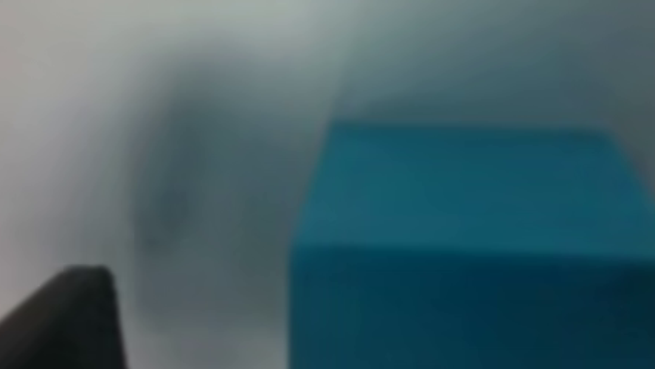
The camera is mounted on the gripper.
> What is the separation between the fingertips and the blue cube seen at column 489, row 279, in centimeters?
2.5cm
